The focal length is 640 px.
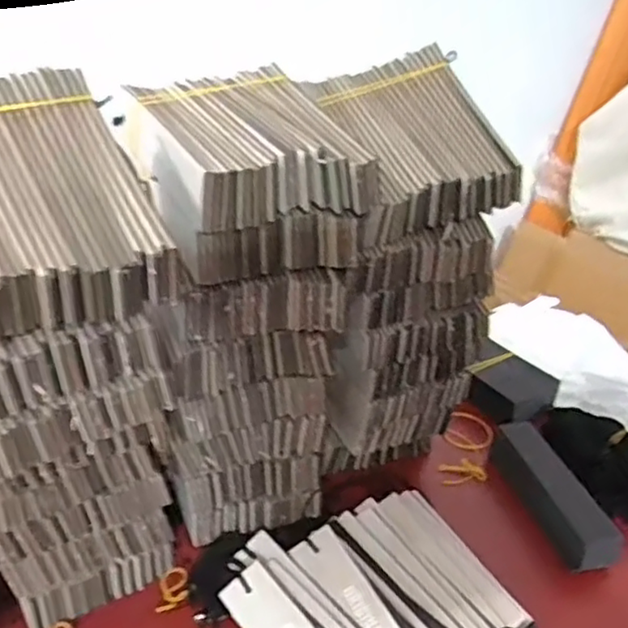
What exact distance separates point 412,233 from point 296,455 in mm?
167

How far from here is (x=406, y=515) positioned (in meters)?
0.46

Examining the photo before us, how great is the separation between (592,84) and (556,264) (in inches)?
14.91

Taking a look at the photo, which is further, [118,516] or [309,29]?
[309,29]

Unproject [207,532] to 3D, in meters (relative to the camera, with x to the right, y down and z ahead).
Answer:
(-0.073, 0.150, 0.436)

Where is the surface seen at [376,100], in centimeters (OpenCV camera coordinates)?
(4.1, -13.8, 41.3)

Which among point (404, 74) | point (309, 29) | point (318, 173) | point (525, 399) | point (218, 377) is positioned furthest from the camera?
point (309, 29)

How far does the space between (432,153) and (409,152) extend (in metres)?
0.01

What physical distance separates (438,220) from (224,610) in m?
0.27

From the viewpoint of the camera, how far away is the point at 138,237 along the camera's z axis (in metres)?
0.24

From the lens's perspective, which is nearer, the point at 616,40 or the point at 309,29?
the point at 616,40

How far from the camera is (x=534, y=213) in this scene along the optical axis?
1357 millimetres

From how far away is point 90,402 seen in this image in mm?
276

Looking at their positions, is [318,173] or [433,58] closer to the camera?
[318,173]

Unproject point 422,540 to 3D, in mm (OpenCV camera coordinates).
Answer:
(76, 159, 445)

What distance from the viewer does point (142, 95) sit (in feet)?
1.20

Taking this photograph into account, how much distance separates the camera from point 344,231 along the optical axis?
0.35 metres

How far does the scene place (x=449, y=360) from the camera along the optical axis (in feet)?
1.53

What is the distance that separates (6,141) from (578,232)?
1.12 metres

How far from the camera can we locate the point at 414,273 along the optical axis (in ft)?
1.30

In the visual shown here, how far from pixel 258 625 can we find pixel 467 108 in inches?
13.45

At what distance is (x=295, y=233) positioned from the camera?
0.34 metres

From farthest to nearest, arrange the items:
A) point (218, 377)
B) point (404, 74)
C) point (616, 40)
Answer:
1. point (616, 40)
2. point (404, 74)
3. point (218, 377)
